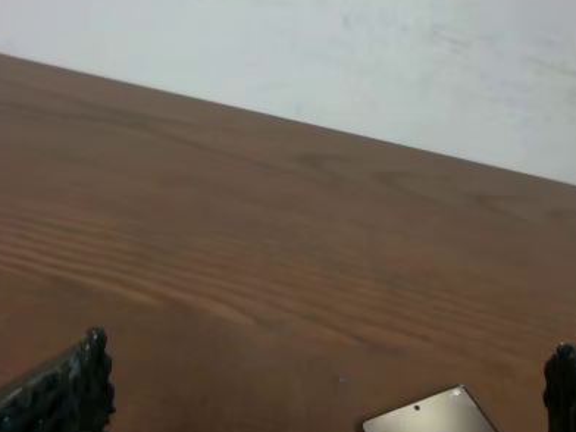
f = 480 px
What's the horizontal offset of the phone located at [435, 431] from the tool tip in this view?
53 mm to the right

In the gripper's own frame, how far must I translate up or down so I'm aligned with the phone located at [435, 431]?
161 mm down

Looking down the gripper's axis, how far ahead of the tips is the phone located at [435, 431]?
approximately 113 mm

